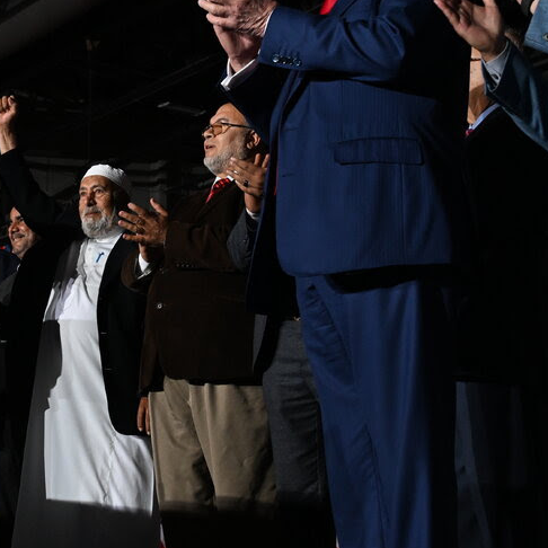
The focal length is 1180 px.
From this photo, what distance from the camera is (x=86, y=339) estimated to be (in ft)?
13.6

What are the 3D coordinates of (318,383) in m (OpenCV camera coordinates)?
(0.08, 0.20, 2.15)

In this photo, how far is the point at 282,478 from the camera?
118 inches

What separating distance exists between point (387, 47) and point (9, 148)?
193cm

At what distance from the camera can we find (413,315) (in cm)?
200

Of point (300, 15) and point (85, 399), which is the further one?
point (85, 399)

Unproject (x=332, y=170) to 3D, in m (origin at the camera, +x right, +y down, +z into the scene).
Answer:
(0.10, -0.18, 2.03)

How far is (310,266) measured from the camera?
2.03 m

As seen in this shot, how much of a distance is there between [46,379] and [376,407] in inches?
94.5

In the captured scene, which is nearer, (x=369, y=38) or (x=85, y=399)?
(x=369, y=38)

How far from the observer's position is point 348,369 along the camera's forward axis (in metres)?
2.08

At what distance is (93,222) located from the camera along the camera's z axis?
428 centimetres

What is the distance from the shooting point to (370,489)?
2001 mm

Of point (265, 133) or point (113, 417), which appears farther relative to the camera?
point (113, 417)

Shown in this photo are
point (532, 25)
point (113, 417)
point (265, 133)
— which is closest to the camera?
point (532, 25)

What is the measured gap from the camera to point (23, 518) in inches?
163

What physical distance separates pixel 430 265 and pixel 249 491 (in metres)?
1.46

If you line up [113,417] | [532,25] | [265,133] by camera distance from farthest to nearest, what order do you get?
[113,417], [265,133], [532,25]

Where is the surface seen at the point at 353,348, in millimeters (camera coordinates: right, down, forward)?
(135, 127, 2039)

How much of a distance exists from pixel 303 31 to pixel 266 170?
0.43 m

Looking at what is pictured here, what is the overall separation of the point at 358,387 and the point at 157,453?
174 cm

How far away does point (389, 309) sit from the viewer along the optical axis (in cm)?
201

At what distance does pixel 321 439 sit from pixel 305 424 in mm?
57
